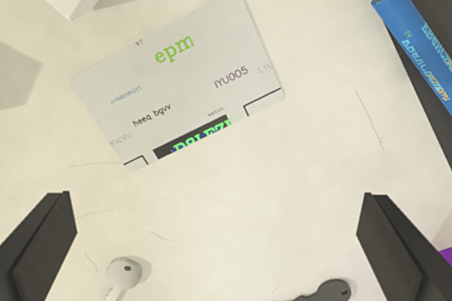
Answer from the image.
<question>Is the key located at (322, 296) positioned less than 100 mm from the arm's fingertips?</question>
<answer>Nope.</answer>
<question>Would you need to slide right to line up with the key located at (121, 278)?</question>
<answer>Nope.</answer>
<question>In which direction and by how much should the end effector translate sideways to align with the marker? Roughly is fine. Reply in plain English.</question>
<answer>Maybe 101 mm right.</answer>
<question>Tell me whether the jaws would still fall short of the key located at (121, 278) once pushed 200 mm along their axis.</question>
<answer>Nope.</answer>
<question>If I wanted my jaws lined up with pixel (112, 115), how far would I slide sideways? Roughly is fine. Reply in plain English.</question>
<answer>50 mm left.</answer>
